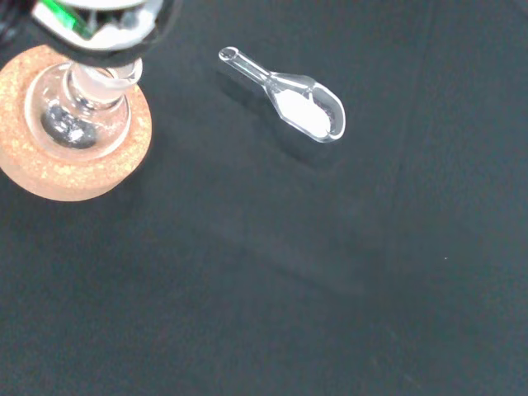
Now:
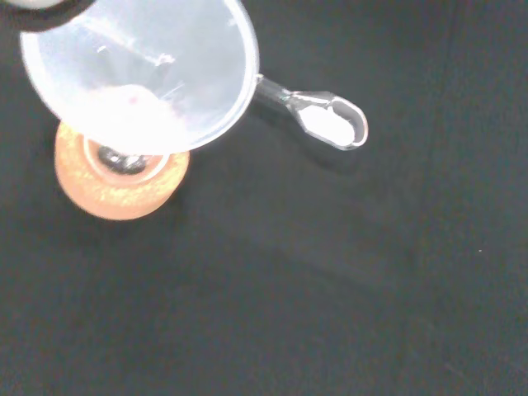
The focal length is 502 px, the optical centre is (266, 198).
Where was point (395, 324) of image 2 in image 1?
[358, 333]
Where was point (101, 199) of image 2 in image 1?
[42, 176]
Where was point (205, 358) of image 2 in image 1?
[152, 367]
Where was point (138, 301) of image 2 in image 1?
[78, 299]
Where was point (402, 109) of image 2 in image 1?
[380, 104]
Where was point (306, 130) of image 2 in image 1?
[282, 116]
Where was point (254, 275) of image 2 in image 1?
[214, 275]
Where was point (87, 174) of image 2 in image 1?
[25, 145]
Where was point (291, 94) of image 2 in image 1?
[269, 75]
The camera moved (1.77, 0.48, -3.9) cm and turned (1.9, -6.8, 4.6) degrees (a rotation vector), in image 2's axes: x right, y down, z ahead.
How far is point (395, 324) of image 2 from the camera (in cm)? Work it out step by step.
Same point in image 1: (358, 333)
Lens distortion: small
Corrected for the turn = (358, 333) rotated by (-1.9, 6.8, -4.6) degrees = (434, 345)
Shift in x = 434 - 395 = 39 px
Pixels from centre = 434 - 266 = 168 px
Depth = (focal length · move right - pixels from centre · move ahead) / shift = (502 · 1.77 - 168 · (-3.9)) / 39 = (888.54 - (-655.2)) / 39 = 1543.74 / 39 = 39.6 cm
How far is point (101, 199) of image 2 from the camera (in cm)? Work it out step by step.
Same point in image 1: (42, 176)
Lens distortion: small
Corrected for the turn = (42, 176) rotated by (-1.9, 6.8, -4.6) degrees = (110, 208)
Shift in x = 110 - 101 = 9 px, too small to triangulate
Estimated depth ≈ 29.5 cm
